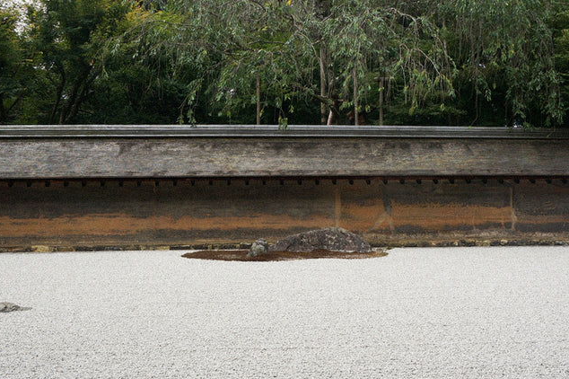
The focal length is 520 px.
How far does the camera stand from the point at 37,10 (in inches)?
708

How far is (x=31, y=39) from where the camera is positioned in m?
17.6

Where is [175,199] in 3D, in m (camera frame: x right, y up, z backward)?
(-2.46, -0.25, -11.71)

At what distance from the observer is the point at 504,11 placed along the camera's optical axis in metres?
12.1

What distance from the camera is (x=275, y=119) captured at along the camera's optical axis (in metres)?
17.7

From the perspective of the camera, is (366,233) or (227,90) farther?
(227,90)

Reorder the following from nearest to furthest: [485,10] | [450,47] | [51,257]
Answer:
[51,257], [485,10], [450,47]

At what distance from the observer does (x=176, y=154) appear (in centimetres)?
1194

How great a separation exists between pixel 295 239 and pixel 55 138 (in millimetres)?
6232

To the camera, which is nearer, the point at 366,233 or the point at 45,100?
the point at 366,233

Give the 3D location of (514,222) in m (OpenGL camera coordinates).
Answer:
(5.31, -0.77, -12.01)

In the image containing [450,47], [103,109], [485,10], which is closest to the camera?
[485,10]

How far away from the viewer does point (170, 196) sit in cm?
1170

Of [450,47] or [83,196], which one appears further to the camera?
[450,47]

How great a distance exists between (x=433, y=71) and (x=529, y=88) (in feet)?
7.87

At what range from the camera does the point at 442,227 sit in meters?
11.9

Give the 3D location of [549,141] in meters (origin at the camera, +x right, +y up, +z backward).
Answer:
(6.41, 1.14, -12.76)

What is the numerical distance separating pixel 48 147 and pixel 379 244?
25.7 feet

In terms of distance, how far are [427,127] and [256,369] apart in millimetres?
10394

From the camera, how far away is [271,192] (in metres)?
11.9

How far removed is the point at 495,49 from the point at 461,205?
3900mm

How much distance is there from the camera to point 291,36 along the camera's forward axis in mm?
12809

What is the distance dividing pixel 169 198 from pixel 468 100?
1014 cm
